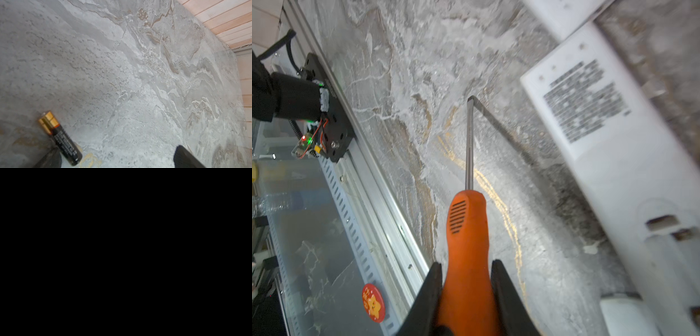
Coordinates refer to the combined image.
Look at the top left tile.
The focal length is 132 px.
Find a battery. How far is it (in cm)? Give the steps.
Position in the image: (60, 138)
Endpoints: (43, 115), (78, 163)
Apparent size = √((78 − 43)² + (163 − 115)²) = 59 px
Physical size ≈ 4.4 cm
Depth = focal length × physical size / apparent size = 132 × 4.4 / 59 = 9.8 cm
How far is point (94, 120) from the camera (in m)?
0.12
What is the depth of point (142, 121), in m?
0.16
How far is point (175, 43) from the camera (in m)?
0.24
